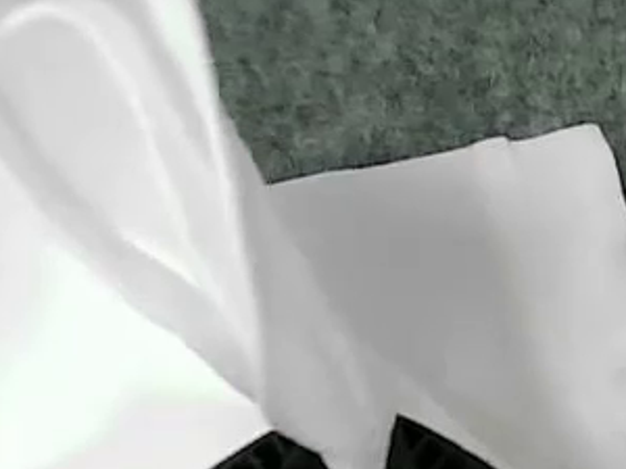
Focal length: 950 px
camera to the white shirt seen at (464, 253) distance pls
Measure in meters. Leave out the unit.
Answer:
0.192
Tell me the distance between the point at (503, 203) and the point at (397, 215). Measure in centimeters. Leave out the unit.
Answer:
2.3
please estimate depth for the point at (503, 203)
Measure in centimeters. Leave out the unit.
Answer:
19.7
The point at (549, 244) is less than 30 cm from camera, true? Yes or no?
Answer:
yes
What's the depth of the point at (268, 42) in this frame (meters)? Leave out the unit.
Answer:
0.204
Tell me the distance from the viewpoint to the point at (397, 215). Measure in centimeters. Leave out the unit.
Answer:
19.5
